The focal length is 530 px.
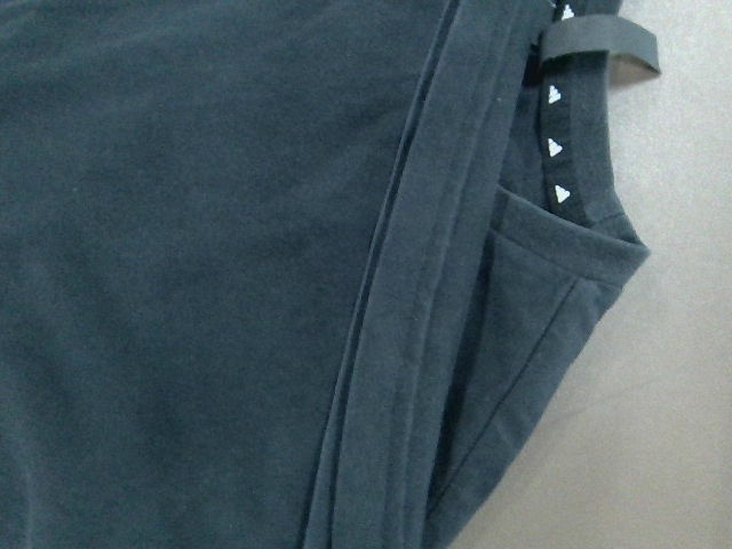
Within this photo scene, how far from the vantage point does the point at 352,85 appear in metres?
0.195

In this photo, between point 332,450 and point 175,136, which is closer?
point 332,450

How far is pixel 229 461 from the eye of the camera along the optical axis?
168 millimetres

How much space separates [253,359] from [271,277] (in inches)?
1.11

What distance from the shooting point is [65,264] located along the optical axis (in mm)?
181

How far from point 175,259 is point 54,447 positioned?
7.0 centimetres

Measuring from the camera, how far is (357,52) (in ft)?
0.650

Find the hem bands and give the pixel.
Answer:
(399,342)

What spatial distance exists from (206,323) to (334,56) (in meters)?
0.108

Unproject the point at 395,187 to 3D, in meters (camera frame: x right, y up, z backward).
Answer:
(0.010, 0.030, -0.187)

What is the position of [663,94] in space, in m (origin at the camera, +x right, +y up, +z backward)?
(0.115, 0.069, -0.204)

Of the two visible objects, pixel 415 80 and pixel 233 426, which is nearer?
pixel 233 426

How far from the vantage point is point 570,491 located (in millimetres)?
175

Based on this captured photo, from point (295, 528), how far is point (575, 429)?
0.098 metres

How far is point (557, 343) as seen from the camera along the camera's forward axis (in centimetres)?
17.1

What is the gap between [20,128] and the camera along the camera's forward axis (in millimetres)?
192

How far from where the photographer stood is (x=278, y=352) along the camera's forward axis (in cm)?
17.5
